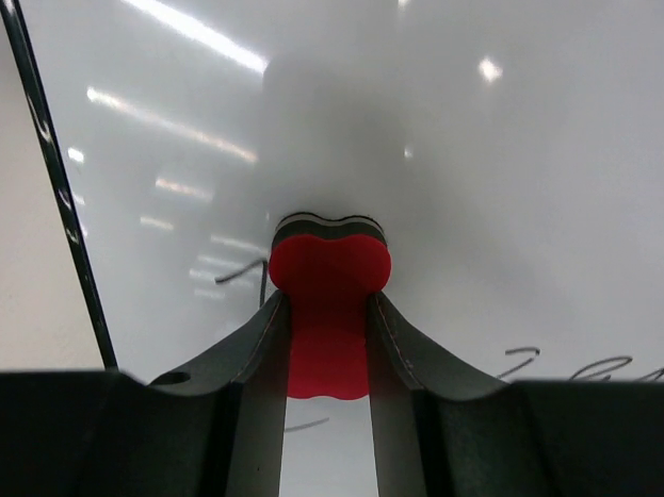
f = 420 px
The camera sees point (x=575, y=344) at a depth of 19 cm.
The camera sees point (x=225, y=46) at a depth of 14 cm.
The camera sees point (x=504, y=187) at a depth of 16 cm.
